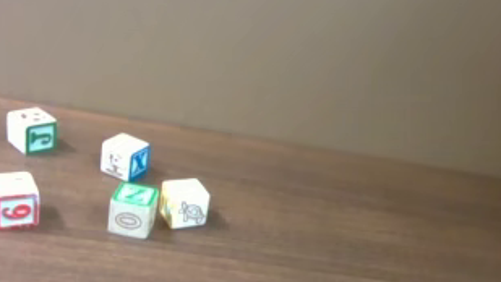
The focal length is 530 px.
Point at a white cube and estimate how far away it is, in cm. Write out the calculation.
Pixel: (185, 196)
Endpoints: (184, 180), (184, 227)
Apparent size = 227 - 180 = 47 px
Real size ≈ 3.9 cm
Distance from the camera = focal length · real size / apparent size = 530 · 3.9 / 47 = 44.0 cm
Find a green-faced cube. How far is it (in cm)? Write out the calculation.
Pixel: (135, 198)
Endpoints: (129, 235), (137, 185)
Apparent size = √((137 - 129)² + (235 - 185)²) = 51 px
Real size ≈ 3.9 cm
Distance from the camera = focal length · real size / apparent size = 530 · 3.9 / 51 = 40.5 cm
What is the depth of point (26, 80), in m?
0.568
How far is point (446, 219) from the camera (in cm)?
57.0
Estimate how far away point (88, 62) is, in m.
0.571
